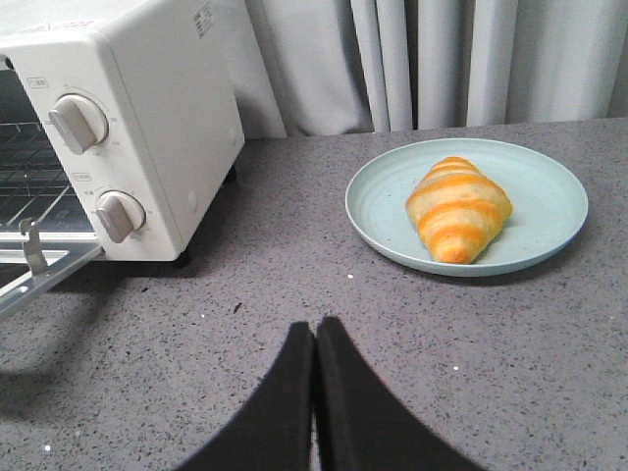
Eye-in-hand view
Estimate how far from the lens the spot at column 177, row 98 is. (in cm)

Roughly 39.1cm.

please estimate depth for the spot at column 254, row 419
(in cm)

Its depth is about 7.3cm.

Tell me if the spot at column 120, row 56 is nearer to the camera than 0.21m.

no

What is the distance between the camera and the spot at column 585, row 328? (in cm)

Looks like 32.5cm.

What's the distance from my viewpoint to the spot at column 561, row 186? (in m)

Maybe 0.429m.

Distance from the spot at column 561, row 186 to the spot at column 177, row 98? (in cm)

My estimate is 33.9cm.

